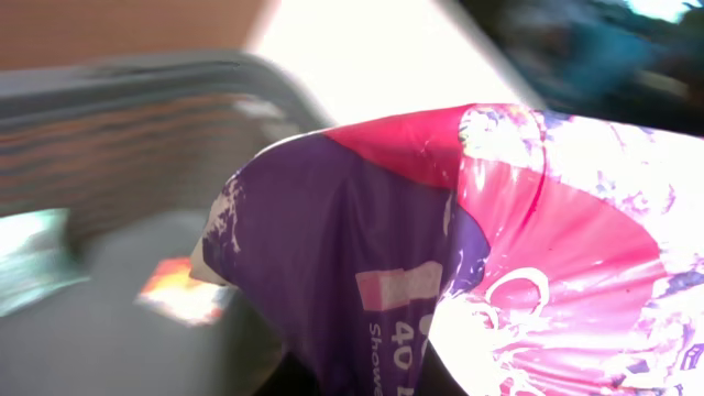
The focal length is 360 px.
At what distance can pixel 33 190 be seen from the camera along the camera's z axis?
0.879ft

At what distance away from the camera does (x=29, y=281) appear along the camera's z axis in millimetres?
307

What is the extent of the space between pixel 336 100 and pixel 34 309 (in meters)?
0.461

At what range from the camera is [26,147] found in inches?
9.24

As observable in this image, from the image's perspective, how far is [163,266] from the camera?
0.428m

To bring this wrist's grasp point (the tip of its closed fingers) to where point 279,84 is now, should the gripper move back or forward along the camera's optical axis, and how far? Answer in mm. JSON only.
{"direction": "forward", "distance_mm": 254}

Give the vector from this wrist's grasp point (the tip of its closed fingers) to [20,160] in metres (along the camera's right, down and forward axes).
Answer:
(-0.225, -0.060, 0.143)

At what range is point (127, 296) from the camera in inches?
15.48

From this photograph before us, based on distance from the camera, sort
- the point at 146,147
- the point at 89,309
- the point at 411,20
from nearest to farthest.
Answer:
the point at 146,147 → the point at 89,309 → the point at 411,20

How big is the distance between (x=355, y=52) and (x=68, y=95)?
0.393 meters

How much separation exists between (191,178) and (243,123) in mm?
98

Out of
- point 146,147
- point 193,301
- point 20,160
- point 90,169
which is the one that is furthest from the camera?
point 193,301

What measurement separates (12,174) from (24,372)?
0.203m

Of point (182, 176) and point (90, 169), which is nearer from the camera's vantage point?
point (90, 169)

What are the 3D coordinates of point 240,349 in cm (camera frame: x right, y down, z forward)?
(-13.7, 18.0, 42.6)

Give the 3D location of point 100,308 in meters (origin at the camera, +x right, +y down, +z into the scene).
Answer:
(-0.270, 0.117, 0.375)

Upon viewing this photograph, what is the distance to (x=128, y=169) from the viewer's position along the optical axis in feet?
1.065

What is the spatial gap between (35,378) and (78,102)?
0.883ft

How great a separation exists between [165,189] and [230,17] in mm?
293

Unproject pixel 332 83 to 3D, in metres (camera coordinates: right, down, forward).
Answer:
(-0.036, -0.188, 0.580)

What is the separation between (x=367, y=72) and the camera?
0.541 meters

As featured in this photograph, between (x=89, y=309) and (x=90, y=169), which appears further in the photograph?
(x=89, y=309)

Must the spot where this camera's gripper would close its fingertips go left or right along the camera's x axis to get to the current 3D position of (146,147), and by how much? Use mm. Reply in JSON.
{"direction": "left", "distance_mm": 185}

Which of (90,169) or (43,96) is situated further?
(90,169)

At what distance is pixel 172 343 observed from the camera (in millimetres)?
394

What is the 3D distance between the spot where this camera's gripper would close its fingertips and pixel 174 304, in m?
0.393

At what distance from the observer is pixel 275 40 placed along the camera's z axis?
598mm
